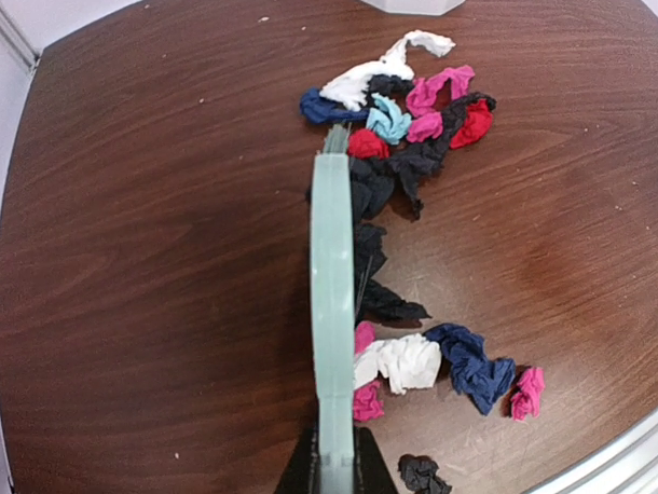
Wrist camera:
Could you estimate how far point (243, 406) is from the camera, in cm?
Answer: 23.2
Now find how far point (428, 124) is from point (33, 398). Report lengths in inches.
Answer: 16.6
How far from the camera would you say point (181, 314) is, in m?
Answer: 0.256
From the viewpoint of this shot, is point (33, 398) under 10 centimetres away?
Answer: No
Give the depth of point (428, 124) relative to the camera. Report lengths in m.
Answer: 0.277
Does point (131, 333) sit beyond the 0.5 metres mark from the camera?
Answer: No
